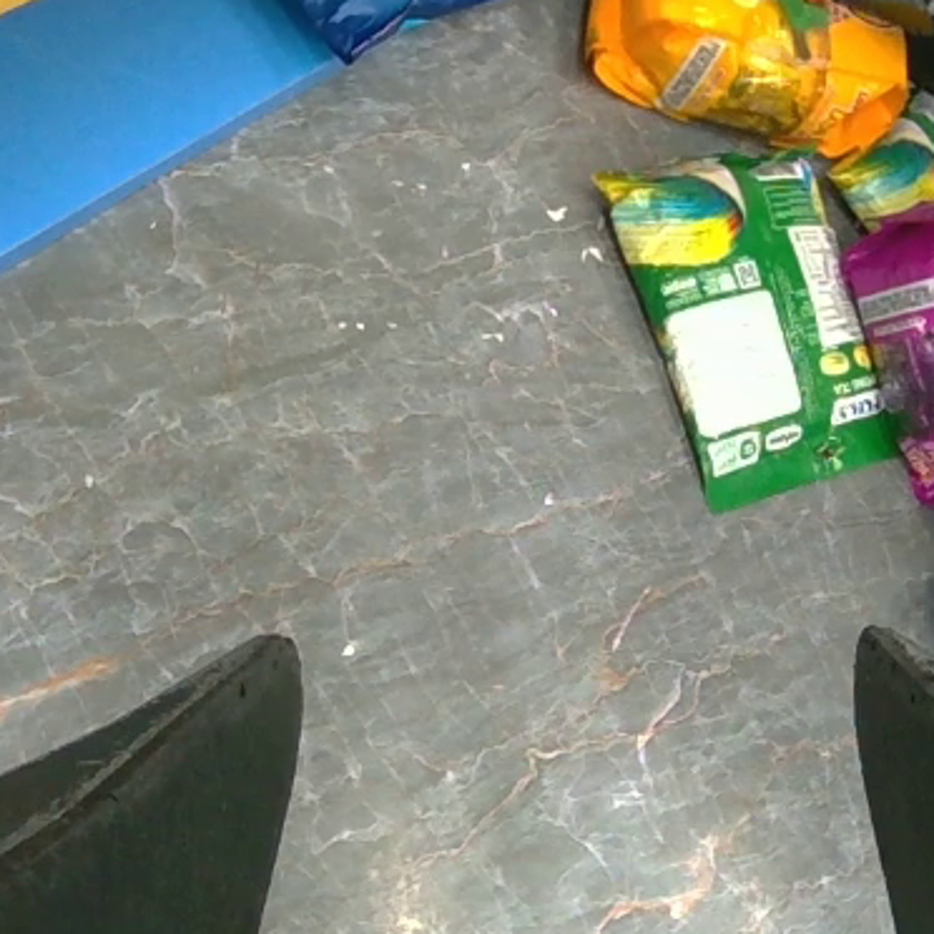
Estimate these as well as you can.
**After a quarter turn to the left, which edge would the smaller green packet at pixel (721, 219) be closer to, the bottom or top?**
top

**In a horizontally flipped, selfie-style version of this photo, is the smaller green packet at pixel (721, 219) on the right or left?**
left

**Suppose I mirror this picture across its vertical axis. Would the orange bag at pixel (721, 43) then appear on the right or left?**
left

